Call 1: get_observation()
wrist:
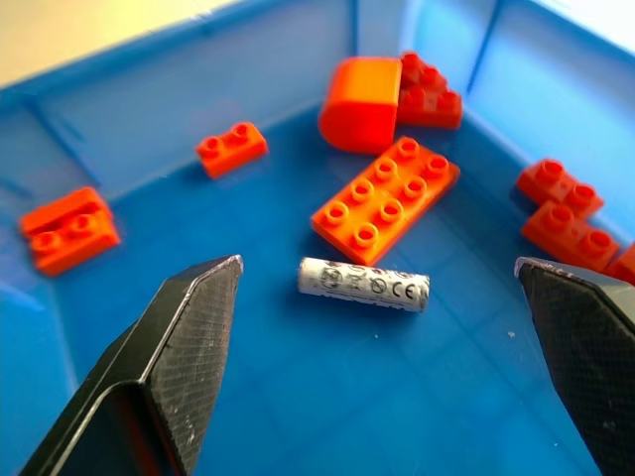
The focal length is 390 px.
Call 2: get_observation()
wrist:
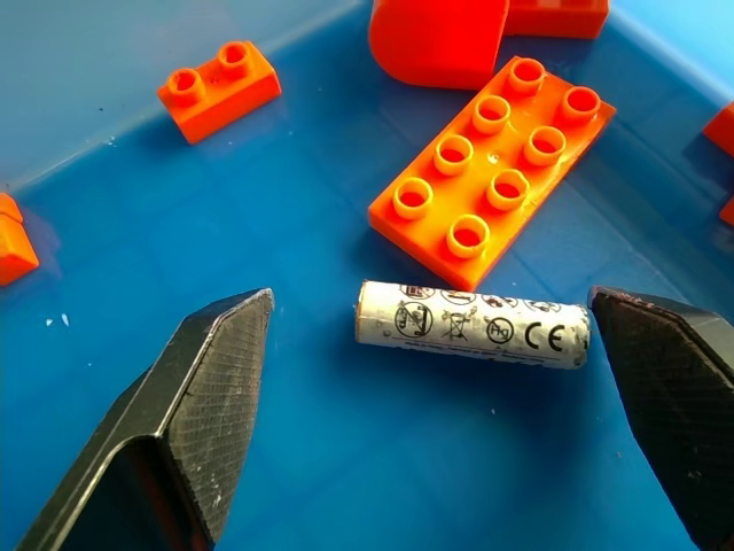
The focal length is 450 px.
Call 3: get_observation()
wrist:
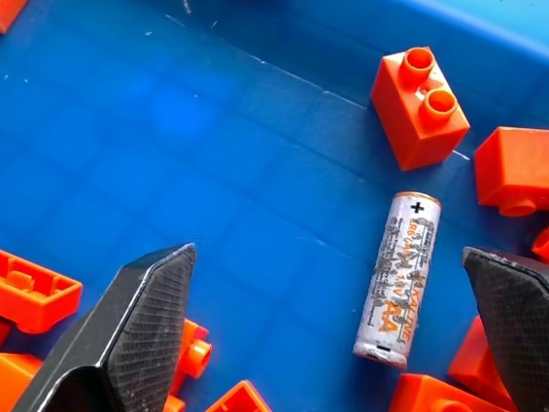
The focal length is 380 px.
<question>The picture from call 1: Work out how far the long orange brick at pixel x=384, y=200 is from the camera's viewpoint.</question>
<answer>I'd estimate 17.7 centimeters.</answer>
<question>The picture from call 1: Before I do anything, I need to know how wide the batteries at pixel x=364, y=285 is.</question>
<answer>It measures about 1.4 centimeters.</answer>
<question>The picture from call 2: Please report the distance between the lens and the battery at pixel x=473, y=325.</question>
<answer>9.4 centimeters or so.</answer>
